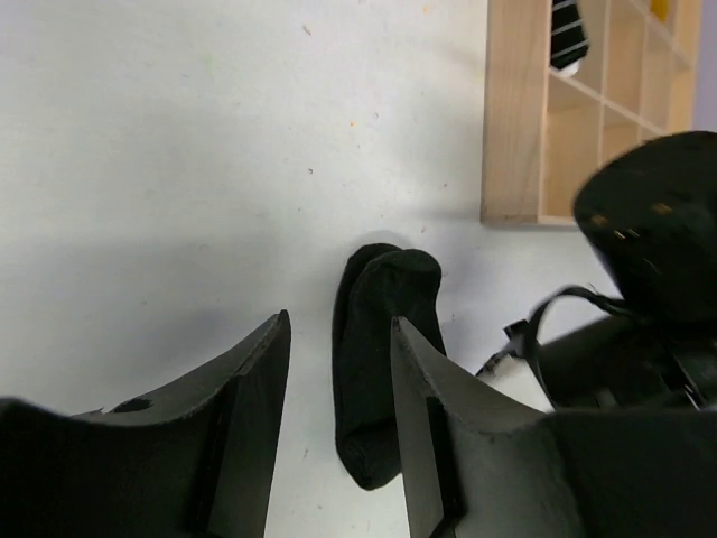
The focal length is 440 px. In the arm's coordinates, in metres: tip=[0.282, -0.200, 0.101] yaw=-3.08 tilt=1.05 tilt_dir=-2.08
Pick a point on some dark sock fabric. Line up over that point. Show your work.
Dark sock fabric: at (389, 283)
Spot straight below the gripper: (218, 298)
Offset right in the image ≈ 0.104 m
Offset up in the image ≈ 0.004 m
Image right, in the arm's axes = (cos(yaw), sin(yaw)) = (cos(-3.08), sin(-3.08)) = (-0.998, -0.062)
Image up, in the arm's axes = (-sin(yaw), cos(yaw)) = (0.062, -0.998)
Move = offset right · image right + offset up · image up = 0.104 · (-0.998, -0.062) + 0.004 · (0.062, -0.998) = (-0.104, -0.010) m
New position = tip + move = (0.282, -0.200) + (-0.104, -0.010) = (0.178, -0.210) m
Length of the move = √((-0.104)² + (-0.010)²) = 0.104 m
Lined up to begin with (within 0.02 m)? 0.104 ≥ 0.02, so no
